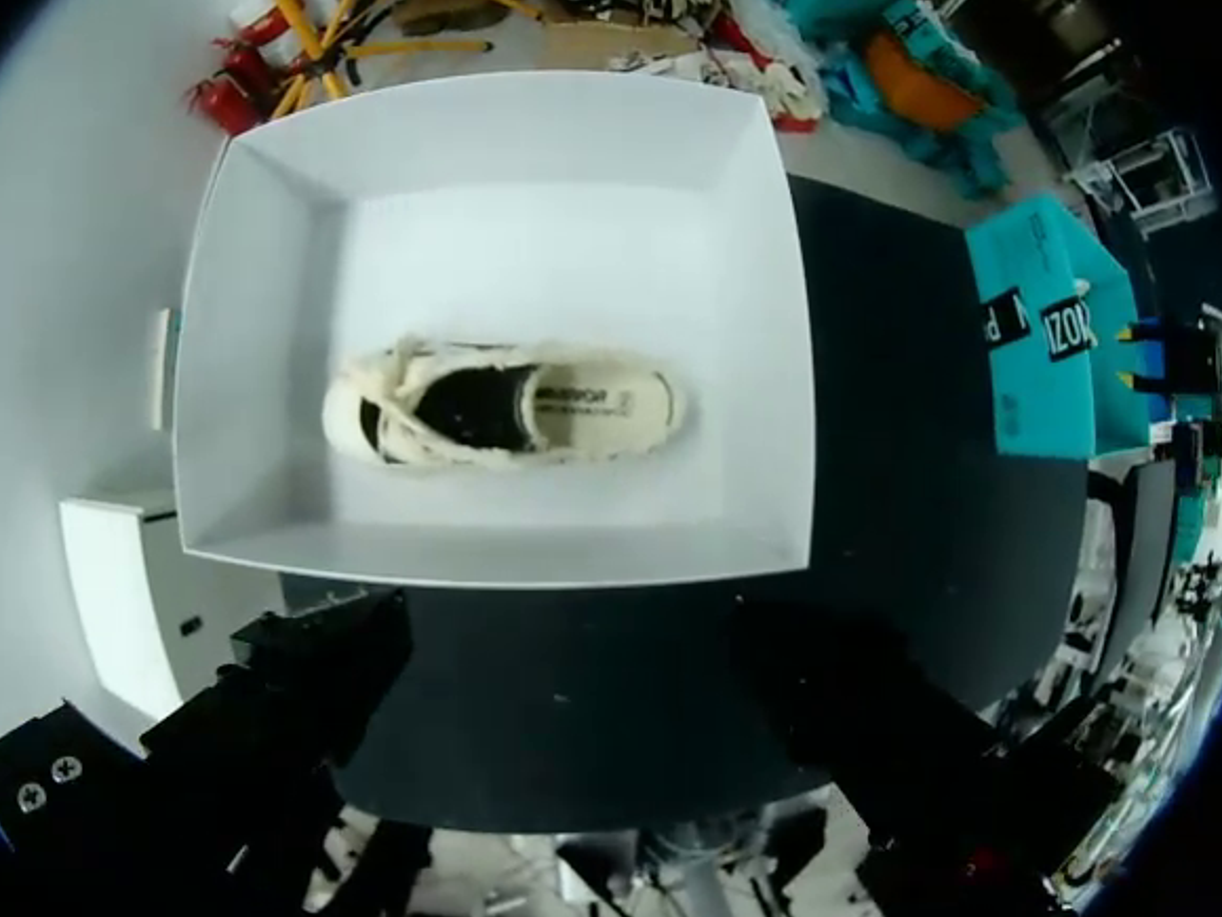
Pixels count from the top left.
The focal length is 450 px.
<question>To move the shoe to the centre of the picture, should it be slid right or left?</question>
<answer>right</answer>
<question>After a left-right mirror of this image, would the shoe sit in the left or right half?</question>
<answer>right</answer>
